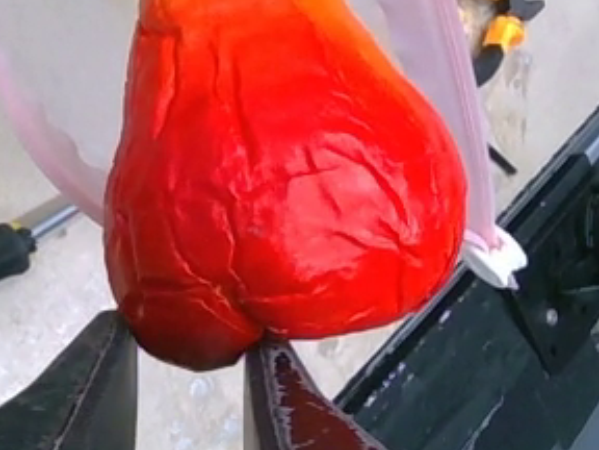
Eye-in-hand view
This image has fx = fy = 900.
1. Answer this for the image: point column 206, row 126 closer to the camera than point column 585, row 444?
Yep.
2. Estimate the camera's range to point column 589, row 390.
56.6 cm.
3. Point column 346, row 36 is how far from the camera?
13.8 cm.
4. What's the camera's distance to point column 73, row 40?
35.8 cm.
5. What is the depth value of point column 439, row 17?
17.2 cm.
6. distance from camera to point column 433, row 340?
48.2 cm.
